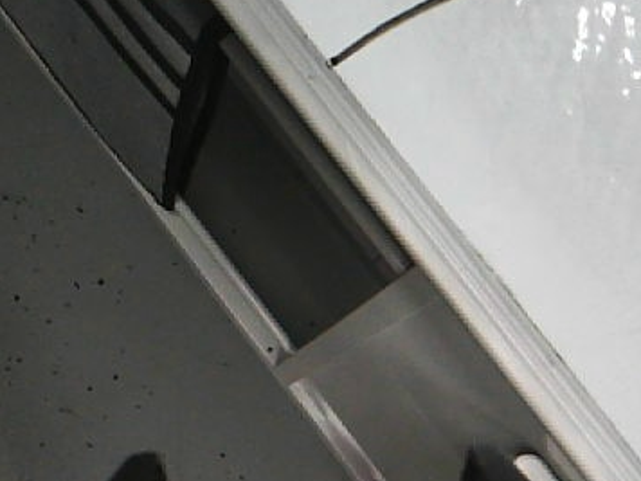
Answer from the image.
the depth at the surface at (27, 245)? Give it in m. I'd say 1.095 m.
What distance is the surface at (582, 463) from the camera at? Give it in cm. I'd say 30.9 cm.
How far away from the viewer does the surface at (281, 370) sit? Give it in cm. Around 68.9 cm.
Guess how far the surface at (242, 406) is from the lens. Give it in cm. 110.3 cm or so.
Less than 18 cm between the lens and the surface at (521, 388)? no
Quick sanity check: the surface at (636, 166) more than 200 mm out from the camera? yes
